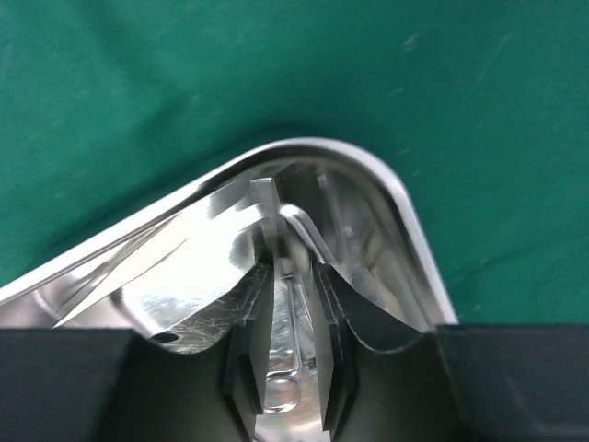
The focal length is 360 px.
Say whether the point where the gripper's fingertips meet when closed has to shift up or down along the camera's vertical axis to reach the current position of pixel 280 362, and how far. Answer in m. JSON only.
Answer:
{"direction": "down", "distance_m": 0.056}

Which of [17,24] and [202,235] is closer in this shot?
[17,24]

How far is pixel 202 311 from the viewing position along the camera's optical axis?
0.297 feet

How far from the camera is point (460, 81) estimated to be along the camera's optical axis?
118 mm

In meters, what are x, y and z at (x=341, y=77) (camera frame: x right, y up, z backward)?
(0.016, 0.045, -0.115)

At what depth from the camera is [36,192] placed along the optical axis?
0.128 meters

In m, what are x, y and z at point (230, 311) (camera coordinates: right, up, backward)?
(-0.015, -0.023, -0.090)

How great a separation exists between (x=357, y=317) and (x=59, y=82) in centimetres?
11.2

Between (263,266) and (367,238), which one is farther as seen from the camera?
(367,238)

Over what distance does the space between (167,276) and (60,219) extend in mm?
50

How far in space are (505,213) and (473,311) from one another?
2.11 inches

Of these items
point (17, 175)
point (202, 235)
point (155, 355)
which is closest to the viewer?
point (155, 355)

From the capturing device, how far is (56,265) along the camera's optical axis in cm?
14.9

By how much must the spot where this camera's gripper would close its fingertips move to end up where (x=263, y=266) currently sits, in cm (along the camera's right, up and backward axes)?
(-0.8, 0.2, 1.6)

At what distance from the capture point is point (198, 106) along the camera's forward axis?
11.7 cm

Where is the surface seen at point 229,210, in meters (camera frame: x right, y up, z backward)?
(-0.026, 0.004, -0.148)

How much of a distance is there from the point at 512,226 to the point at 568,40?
0.226ft

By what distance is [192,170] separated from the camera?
0.418 ft

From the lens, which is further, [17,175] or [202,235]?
[202,235]

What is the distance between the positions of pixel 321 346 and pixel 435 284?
0.086 meters

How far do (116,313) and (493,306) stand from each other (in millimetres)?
179

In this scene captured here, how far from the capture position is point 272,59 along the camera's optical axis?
0.111m

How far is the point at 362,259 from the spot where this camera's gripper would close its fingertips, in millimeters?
35

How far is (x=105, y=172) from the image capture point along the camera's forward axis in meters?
0.126

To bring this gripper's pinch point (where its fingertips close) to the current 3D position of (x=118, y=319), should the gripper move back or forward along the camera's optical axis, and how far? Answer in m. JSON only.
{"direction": "forward", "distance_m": 0.022}

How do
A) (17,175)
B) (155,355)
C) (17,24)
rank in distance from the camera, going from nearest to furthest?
(155,355), (17,24), (17,175)

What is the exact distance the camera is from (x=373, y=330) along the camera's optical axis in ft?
0.252
